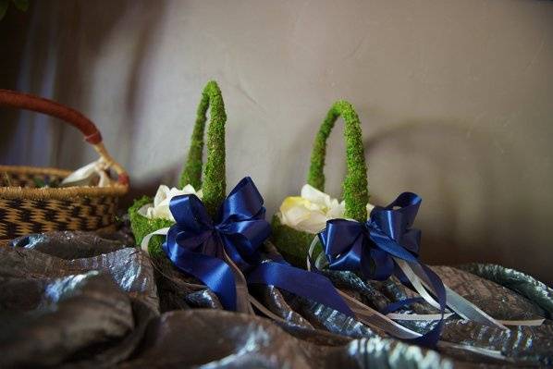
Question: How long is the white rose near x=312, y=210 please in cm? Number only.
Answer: 11.7

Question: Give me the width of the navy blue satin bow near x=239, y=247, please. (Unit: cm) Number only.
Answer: 10.7

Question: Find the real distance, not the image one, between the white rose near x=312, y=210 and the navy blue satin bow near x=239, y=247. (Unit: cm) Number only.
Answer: 10.6

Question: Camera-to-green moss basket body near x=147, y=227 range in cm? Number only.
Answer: 53.0

